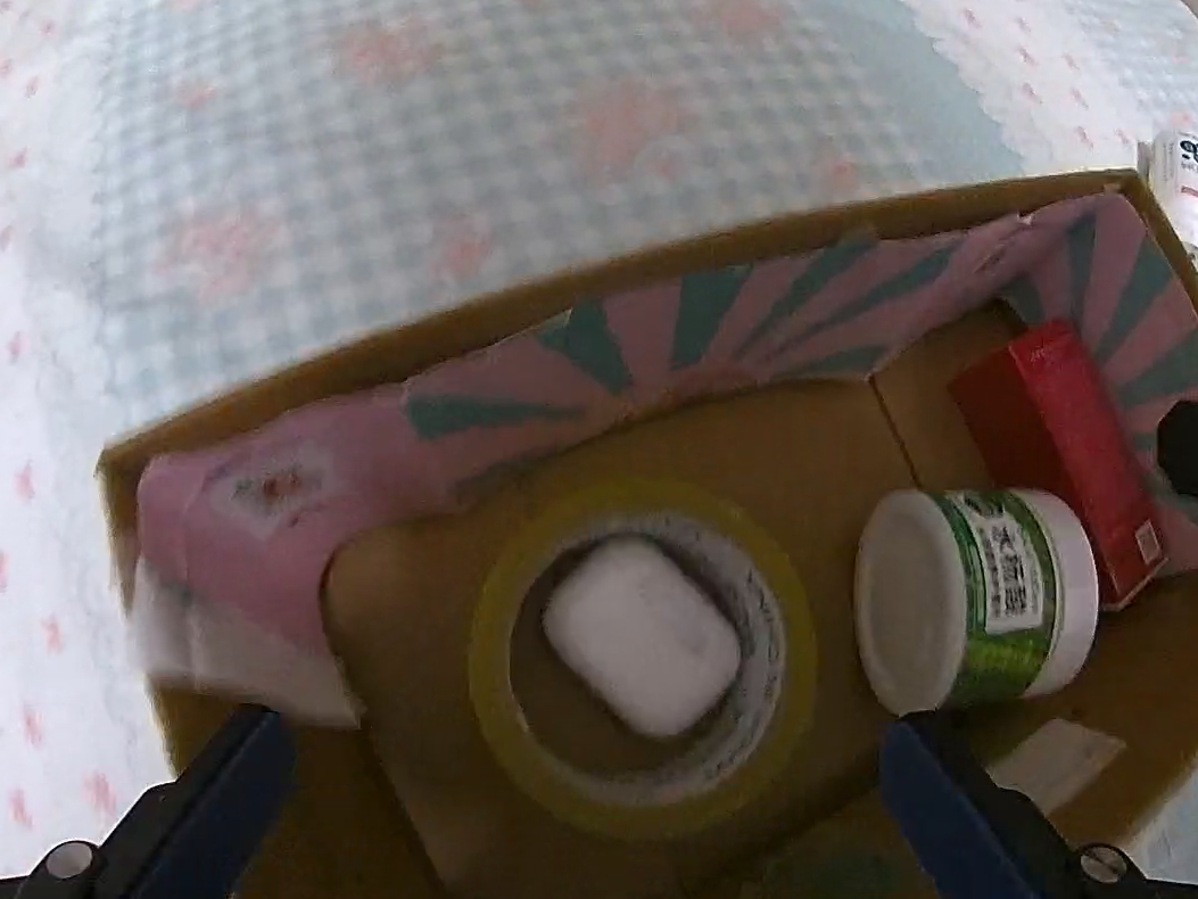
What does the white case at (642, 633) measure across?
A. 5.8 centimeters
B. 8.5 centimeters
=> A
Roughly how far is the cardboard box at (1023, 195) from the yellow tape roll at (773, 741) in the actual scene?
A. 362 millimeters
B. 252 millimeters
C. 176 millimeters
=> C
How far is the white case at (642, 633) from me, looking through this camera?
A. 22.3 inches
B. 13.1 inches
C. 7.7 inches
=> C
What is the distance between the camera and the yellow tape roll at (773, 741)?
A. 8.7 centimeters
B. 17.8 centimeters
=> B
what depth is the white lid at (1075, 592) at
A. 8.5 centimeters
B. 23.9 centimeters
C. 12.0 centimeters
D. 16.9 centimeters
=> D
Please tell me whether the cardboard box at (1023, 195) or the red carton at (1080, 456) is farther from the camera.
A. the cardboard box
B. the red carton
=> B
